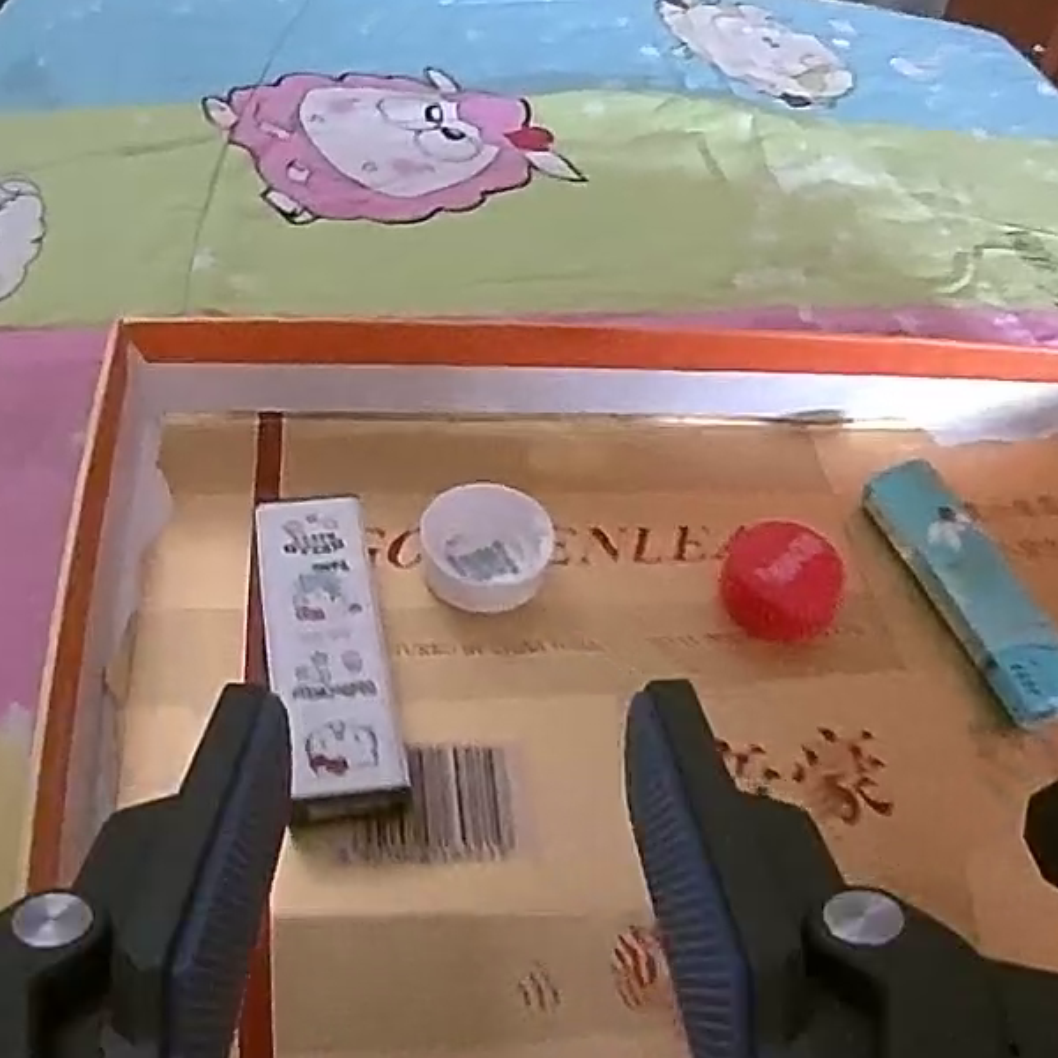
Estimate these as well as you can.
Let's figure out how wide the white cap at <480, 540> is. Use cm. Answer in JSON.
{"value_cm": 3.0}
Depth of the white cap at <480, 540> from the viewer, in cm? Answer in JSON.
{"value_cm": 24.7}
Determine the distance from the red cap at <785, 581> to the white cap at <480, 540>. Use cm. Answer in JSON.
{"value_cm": 7.1}
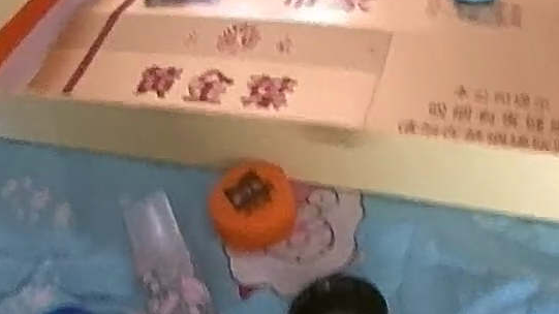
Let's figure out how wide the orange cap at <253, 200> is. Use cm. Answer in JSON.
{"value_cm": 3.0}
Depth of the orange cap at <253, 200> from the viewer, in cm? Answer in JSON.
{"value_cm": 21.8}
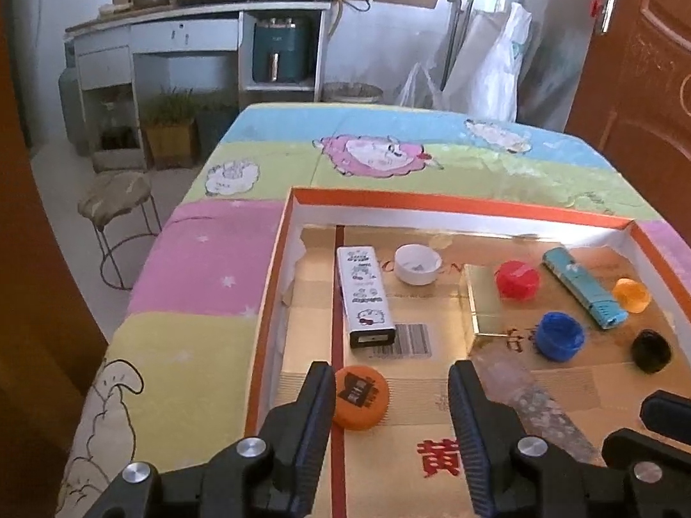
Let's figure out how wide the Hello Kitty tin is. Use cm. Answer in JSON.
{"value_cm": 2.4}
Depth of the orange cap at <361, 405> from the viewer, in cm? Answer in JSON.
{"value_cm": 17.0}
